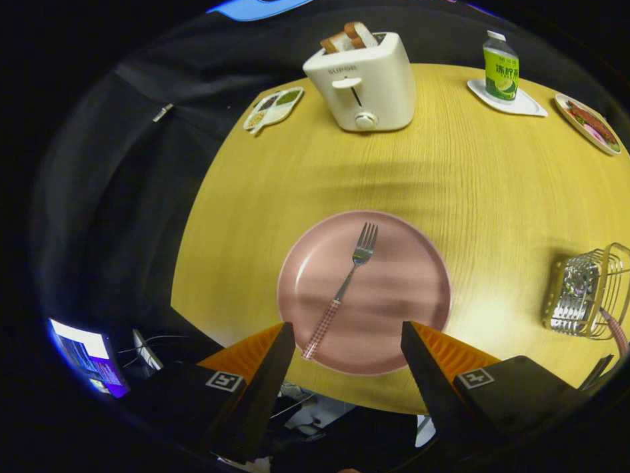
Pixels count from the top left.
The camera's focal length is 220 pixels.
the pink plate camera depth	208 mm
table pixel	<483, 189>
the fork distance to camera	249 mm
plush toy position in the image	plush toy not found
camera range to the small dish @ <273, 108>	477 mm
